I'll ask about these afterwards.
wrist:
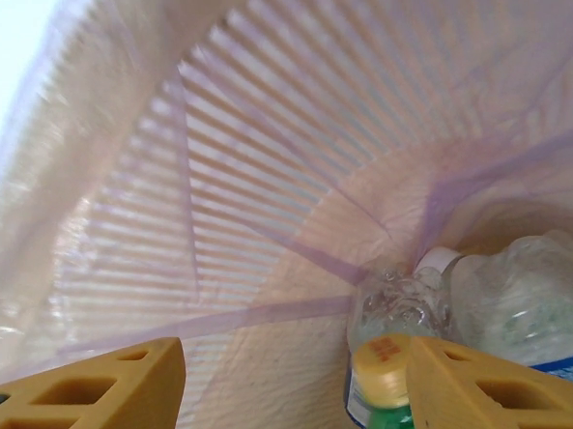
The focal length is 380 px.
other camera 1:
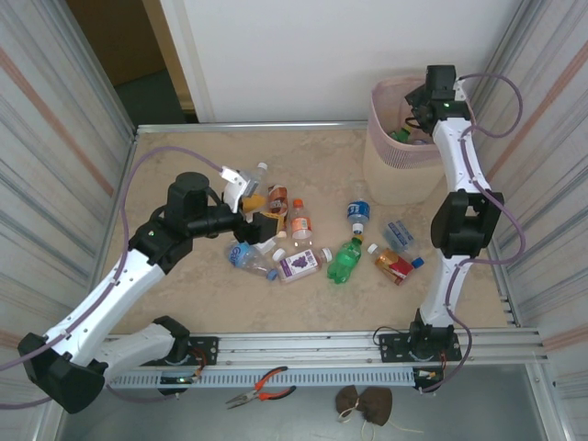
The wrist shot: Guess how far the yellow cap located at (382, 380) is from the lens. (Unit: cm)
Around 14.9cm.
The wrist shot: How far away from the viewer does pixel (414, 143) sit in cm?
13.8cm or so.
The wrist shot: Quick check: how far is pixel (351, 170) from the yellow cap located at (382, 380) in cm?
That's roughly 8.3cm.
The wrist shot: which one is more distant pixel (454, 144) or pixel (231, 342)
Pixel (231, 342) is further away.
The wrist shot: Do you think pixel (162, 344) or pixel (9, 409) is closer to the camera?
The closer one is pixel (9, 409).
